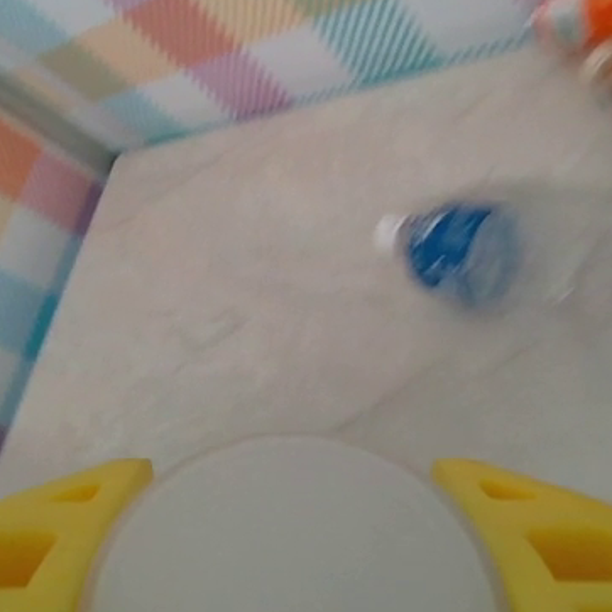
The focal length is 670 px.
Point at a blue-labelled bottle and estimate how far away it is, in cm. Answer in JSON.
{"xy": [457, 251], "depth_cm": 41.1}
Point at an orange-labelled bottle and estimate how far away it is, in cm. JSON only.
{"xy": [601, 5], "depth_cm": 43.9}
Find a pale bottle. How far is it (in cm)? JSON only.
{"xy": [296, 572], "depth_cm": 6.4}
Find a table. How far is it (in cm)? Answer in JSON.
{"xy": [254, 327], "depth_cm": 57.9}
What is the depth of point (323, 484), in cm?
7.0
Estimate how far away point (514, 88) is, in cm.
51.8
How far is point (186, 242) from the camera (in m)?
0.698
